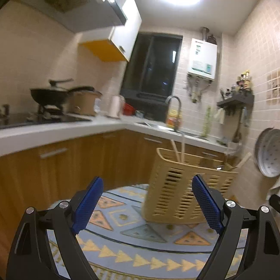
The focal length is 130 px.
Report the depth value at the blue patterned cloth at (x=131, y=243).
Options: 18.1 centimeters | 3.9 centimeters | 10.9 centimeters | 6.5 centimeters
18.1 centimeters

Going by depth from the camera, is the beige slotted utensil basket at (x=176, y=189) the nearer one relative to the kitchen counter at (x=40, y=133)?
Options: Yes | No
Yes

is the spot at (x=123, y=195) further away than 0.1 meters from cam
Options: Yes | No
Yes

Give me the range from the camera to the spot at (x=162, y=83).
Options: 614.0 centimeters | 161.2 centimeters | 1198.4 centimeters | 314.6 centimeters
161.2 centimeters

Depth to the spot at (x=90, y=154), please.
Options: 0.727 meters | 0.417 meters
0.727 meters

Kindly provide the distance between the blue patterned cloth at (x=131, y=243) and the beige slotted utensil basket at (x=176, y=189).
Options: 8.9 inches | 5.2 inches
5.2 inches

